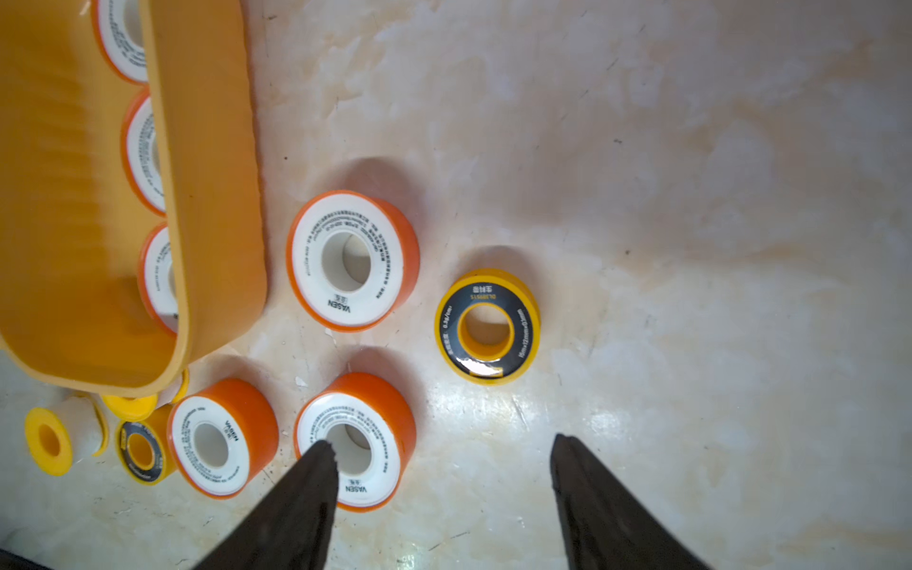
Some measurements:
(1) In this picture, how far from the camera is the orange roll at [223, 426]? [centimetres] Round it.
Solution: Close to 21 centimetres.
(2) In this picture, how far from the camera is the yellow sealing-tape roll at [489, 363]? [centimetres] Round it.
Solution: Close to 17 centimetres.
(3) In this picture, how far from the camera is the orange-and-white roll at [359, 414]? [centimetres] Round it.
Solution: Close to 19 centimetres.
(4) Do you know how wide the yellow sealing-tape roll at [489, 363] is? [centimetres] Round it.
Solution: Somewhere near 5 centimetres.
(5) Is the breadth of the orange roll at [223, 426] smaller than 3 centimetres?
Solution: no
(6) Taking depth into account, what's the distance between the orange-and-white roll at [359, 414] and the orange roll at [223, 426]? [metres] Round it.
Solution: The distance is about 0.10 metres.
